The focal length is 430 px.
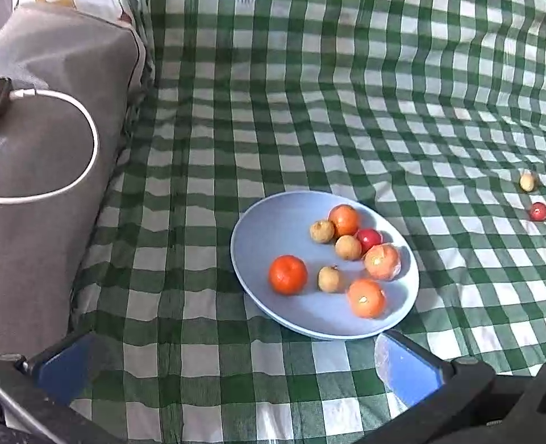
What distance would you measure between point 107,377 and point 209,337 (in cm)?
9.3

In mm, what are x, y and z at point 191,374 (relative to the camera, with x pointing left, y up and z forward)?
(64, -122, 318)

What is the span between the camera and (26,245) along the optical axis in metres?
0.254

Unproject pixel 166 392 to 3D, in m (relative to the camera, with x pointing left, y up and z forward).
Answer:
(0.081, -0.132, 0.302)

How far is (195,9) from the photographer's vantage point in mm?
611

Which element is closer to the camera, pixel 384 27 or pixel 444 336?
pixel 444 336

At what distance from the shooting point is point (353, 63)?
693 millimetres

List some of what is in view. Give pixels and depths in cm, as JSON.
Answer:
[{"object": "tan longan", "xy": [528, 182], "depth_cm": 58.9}, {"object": "red fruit", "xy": [537, 211], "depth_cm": 54.6}, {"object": "light blue plate", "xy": [263, 233], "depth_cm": 43.3}, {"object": "checked cloth", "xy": [366, 51], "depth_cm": 68.5}]

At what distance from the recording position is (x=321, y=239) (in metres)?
0.440

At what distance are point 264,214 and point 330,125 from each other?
0.807 feet

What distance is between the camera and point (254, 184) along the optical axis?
508mm

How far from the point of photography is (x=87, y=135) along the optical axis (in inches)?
14.50

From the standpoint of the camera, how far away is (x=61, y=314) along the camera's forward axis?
28.0cm

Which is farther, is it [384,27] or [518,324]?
[384,27]

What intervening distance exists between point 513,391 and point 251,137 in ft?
1.738

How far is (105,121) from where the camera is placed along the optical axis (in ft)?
1.395

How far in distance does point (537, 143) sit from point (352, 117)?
1.309 feet

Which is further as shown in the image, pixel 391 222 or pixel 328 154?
pixel 328 154
